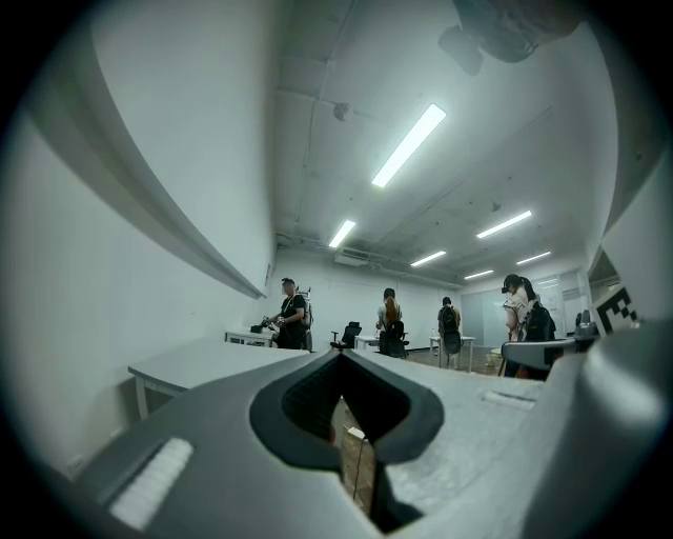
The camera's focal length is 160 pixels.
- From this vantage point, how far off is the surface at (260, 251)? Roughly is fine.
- 241 cm, roughly.
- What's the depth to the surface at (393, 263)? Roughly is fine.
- I'd say 517 cm.
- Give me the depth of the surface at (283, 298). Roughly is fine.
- It's about 407 cm away.
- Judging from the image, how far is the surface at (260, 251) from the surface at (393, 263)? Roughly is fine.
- approx 418 cm
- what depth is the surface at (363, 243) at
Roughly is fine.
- The depth is 460 cm.
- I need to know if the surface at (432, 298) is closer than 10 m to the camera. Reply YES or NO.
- YES
